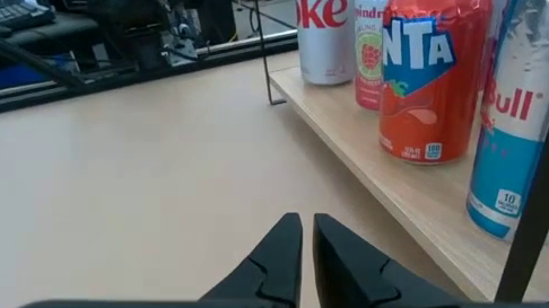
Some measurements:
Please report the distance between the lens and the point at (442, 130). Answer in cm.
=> The point at (442, 130) sits about 25.1 cm away.
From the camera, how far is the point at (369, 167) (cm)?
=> It's roughly 27.5 cm from the lens.
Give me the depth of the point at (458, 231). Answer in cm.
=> Somewhere near 20.5 cm.
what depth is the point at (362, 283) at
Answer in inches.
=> Approximately 2.5 in.
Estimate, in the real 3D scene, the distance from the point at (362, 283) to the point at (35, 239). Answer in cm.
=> roughly 33.3 cm
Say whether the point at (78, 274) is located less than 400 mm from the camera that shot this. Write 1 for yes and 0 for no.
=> 1
